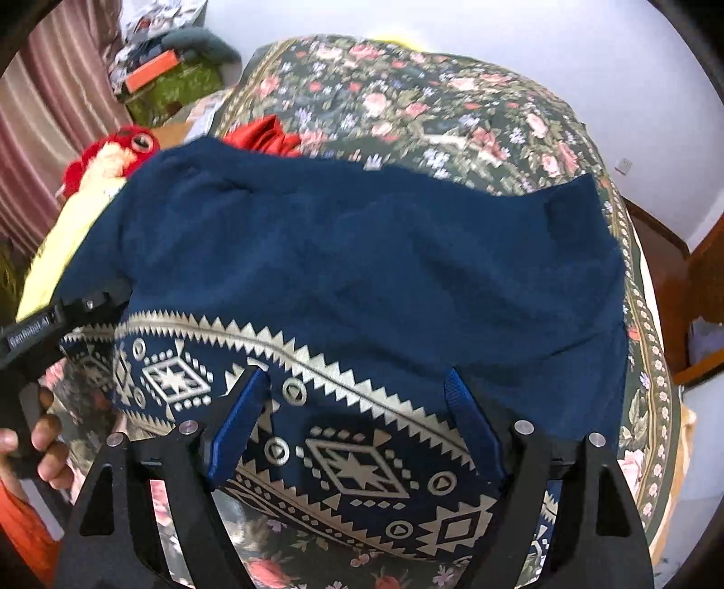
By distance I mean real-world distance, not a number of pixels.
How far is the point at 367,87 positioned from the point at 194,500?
515 millimetres

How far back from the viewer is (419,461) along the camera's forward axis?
0.095m

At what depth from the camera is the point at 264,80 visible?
0.367 m

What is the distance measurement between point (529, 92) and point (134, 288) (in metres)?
0.599

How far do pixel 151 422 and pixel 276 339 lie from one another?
0.088 metres

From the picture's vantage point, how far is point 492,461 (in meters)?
0.062

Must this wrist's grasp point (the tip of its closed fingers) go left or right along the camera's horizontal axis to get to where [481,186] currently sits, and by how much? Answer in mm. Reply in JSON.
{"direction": "right", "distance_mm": 105}

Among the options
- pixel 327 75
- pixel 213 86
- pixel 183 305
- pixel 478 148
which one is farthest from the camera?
pixel 213 86

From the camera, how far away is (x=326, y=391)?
109mm

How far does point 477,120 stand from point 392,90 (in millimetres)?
173

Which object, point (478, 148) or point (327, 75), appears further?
point (327, 75)

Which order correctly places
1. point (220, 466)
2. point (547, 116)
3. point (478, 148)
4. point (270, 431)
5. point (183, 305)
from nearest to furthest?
1. point (220, 466)
2. point (270, 431)
3. point (183, 305)
4. point (478, 148)
5. point (547, 116)

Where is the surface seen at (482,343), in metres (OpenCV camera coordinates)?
(0.060, 0.020, 0.118)

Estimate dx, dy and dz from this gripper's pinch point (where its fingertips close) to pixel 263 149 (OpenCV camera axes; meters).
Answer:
(-0.096, -0.194, 0.125)

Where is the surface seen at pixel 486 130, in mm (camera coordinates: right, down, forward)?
(169, -213, 277)

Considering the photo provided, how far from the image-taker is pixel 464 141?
0.235 m

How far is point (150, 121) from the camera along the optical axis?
1004 millimetres

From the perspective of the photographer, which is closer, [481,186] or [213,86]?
[481,186]

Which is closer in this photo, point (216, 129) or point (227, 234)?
point (227, 234)

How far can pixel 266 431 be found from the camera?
10.2 cm

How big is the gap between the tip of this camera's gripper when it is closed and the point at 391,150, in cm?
22.0

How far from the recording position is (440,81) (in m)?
0.375

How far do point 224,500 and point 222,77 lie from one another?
189.1cm

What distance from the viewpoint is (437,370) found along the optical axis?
0.368 ft

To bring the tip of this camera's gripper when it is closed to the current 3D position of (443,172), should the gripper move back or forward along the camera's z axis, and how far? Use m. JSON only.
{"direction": "forward", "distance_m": 0.079}

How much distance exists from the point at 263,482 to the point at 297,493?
1.6cm

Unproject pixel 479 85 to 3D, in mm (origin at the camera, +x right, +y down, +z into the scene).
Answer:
(225, -378, 348)
